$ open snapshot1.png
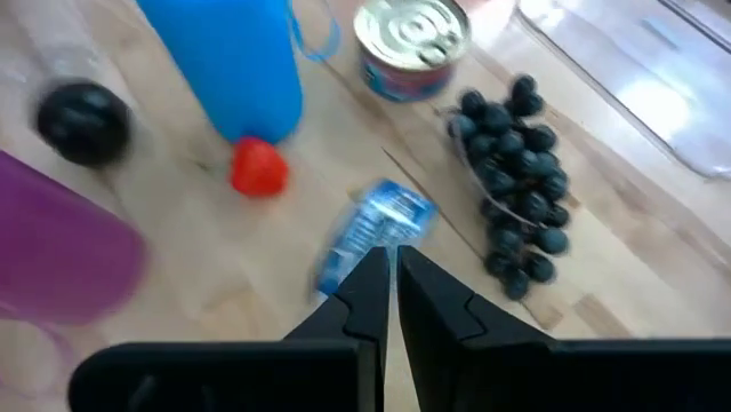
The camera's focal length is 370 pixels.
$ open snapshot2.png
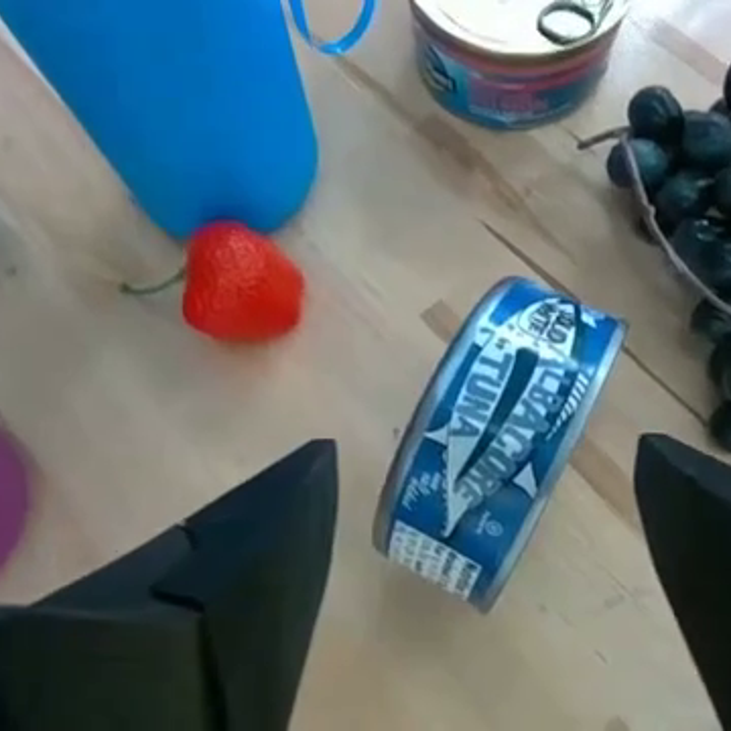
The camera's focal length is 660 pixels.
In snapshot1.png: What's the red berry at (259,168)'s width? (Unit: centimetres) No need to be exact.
4 cm.

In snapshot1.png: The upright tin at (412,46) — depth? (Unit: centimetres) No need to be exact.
27 cm.

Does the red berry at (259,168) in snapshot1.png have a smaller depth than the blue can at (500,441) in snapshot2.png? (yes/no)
No.

